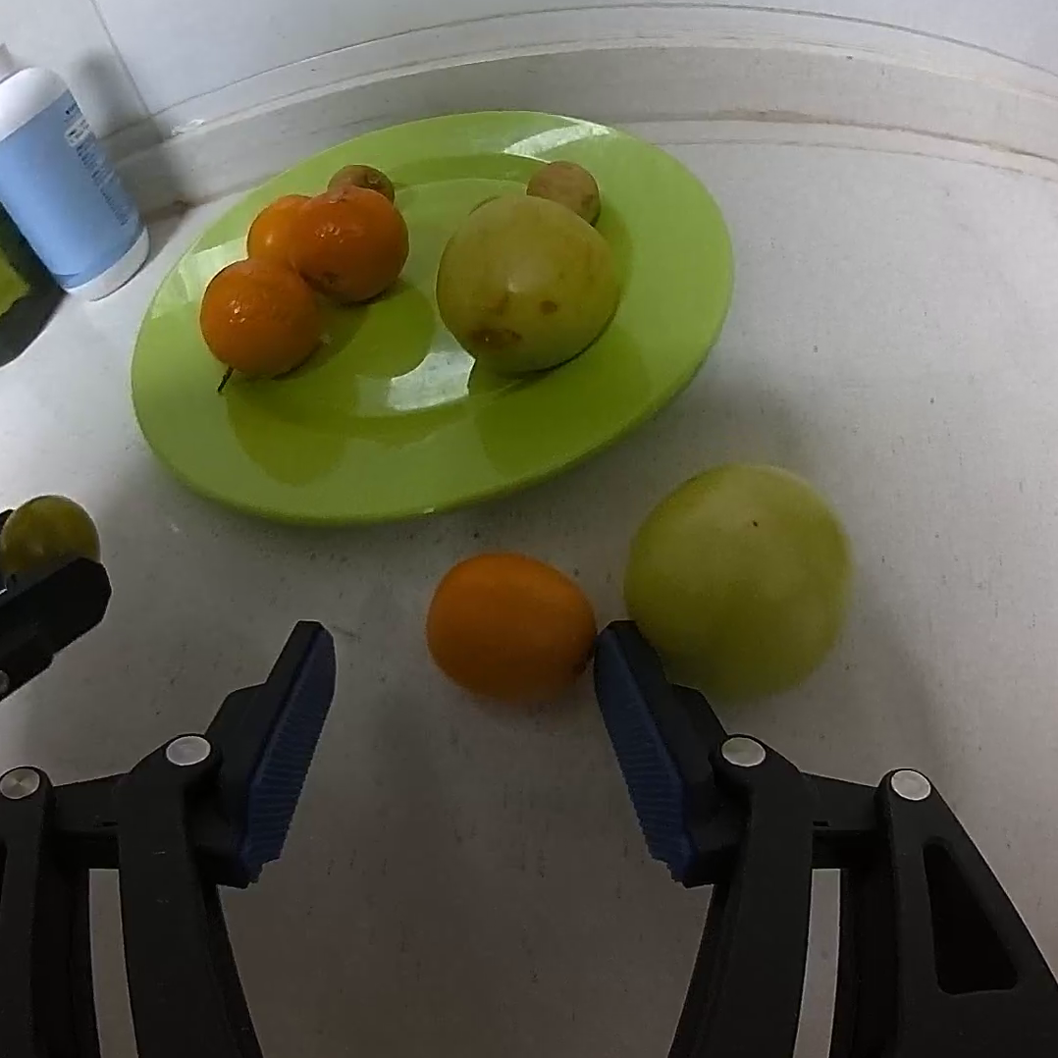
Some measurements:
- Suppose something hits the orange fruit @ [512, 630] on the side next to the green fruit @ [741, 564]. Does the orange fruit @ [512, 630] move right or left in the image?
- left
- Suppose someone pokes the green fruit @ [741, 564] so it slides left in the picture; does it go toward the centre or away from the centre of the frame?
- toward the centre
